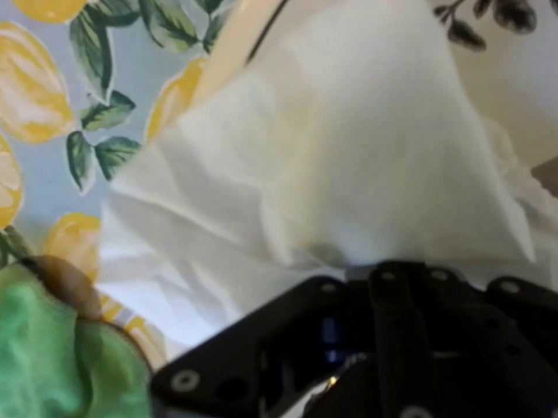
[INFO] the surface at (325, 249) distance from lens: 0.145 m
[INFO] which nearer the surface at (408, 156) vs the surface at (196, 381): The surface at (196, 381)
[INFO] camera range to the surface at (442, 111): 0.131 m
